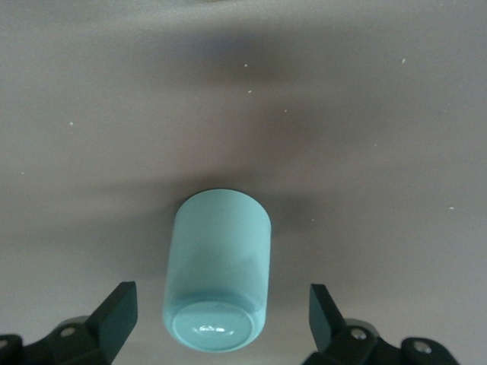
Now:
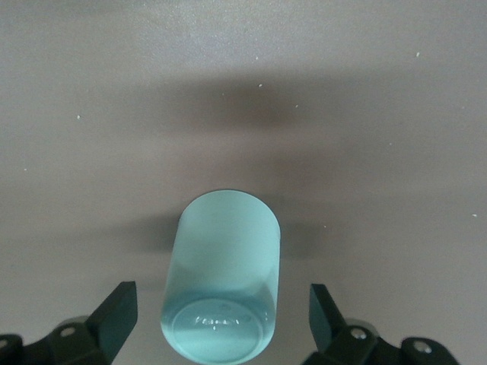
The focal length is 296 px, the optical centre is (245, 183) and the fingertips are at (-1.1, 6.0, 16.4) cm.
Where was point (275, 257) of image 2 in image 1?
[265, 255]
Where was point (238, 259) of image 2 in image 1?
[231, 262]
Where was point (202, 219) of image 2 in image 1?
[196, 221]
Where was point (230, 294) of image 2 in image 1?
[224, 296]
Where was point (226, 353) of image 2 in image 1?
[222, 342]
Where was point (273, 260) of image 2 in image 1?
[264, 259]
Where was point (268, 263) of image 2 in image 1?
[259, 263]
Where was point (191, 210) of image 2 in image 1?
[185, 211]
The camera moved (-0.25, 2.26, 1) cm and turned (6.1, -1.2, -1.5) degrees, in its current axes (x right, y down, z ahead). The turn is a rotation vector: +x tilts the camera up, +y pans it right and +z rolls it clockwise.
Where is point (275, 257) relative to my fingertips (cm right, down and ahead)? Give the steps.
In image 1: (265, 255)
Lens distortion: small
With the camera's turn undone = (265, 255) rotated by (-6.1, 1.2, 1.5) degrees = (270, 290)
Disparity in y = 290 - 257 = 33 px
Pixels from centre = 290 - 183 = 107 px
Depth = (focal length × move down - pixels from centre × move ahead) / disparity = (296 × 2.26 - 107 × 1) / 33 = (668.96 - 107) / 33 = 561.96 / 33 = 17.0 cm
Right of the camera = (x - centre x) × depth / focal length = (275 - 245) × 17.0 / 296 = 1.7 cm
Down from the camera = (y - centre y) × depth / focal length = (257 - 183) × 17.0 / 296 = 4.2 cm
Offset = (right, down, depth) - fingertips = (1.7, 4.2, 17.0) - (-1.1, 6.0, 16.4) = (2.8, -1.8, 0.6) cm
Between the fingers? maybe
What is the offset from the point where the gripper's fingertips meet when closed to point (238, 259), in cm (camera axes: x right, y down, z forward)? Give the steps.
In image 1: (231, 262)
Lens distortion: small
With the camera's turn undone = (231, 262) rotated by (-6.1, 1.2, 1.5) degrees = (234, 296)
Disparity in y = 296 - 259 = 37 px
Pixels from centre = 296 - 183 = 113 px
Depth = (focal length × move down - pixels from centre × move ahead) / disparity = (296 × 2.26 - 113 × 1) / 37 = (668.96 - 113) / 37 = 555.96 / 37 = 15.0 cm
Right of the camera = (x - centre x) × depth / focal length = (238 - 245) × 15.0 / 296 = -0.4 cm
Down from the camera = (y - centre y) × depth / focal length = (259 - 183) × 15.0 / 296 = 3.9 cm
Offset = (right, down, depth) - fingertips = (-0.4, 3.9, 15.0) - (-1.1, 6.0, 16.4) = (0.7, -2.1, -1.4) cm
Between the fingers? no
